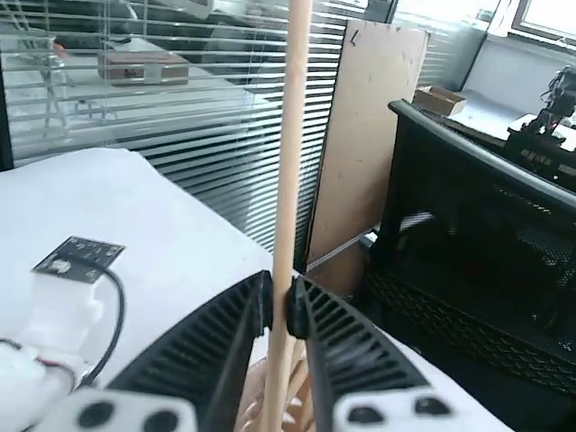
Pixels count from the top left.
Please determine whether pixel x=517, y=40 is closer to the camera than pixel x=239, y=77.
No.
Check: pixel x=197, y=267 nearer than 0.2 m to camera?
No.
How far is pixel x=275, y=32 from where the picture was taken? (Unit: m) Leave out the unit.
0.92
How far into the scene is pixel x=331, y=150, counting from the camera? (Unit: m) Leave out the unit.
1.15
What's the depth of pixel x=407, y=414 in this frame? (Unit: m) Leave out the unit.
0.07
